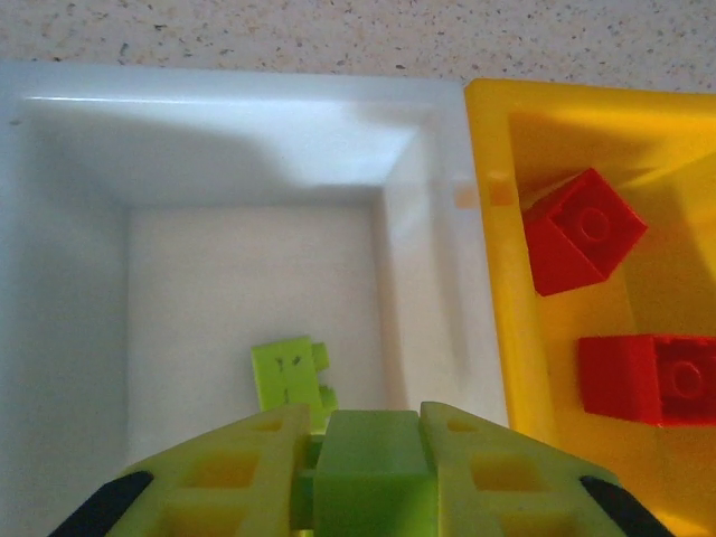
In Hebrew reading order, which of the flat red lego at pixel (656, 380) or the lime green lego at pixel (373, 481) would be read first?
the flat red lego
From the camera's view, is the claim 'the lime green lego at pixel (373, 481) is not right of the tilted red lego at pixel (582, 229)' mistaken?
no
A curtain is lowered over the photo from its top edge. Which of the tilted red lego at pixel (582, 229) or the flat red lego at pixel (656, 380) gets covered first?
the tilted red lego
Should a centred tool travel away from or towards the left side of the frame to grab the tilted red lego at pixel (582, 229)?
away from
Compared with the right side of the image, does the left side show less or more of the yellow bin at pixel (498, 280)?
less
